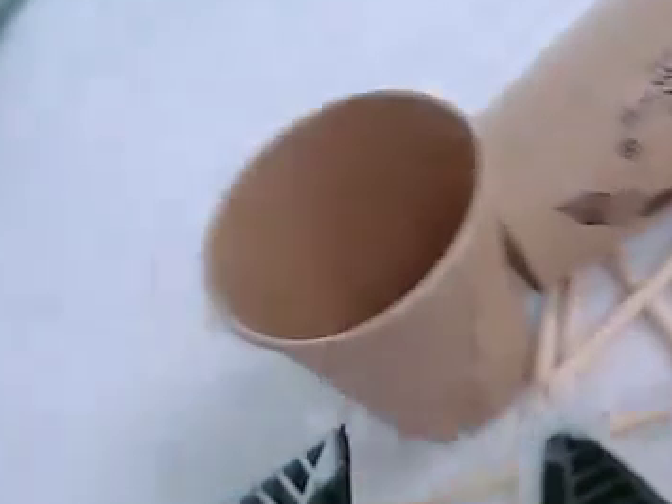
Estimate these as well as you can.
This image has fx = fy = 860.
Identify whichever of the light paper cup at (362, 262) and pixel (442, 313) lies farther from the camera.

light paper cup at (362, 262)

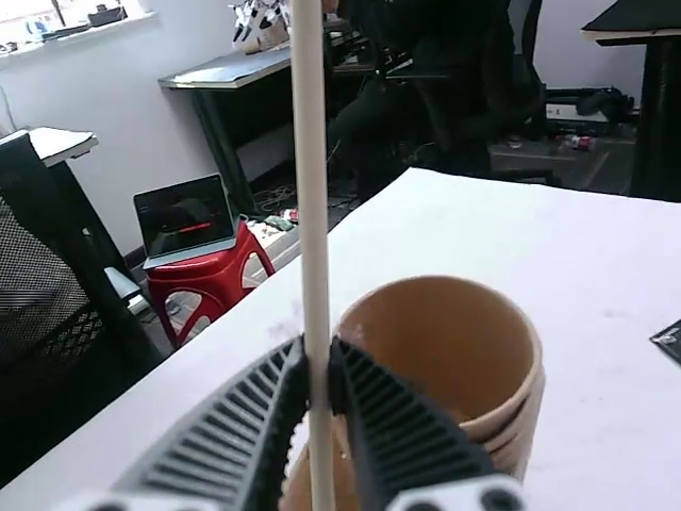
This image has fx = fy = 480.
Identify whichever of pixel (593, 91) and the red stool at (208, 279) lies farther from the camera.

pixel (593, 91)

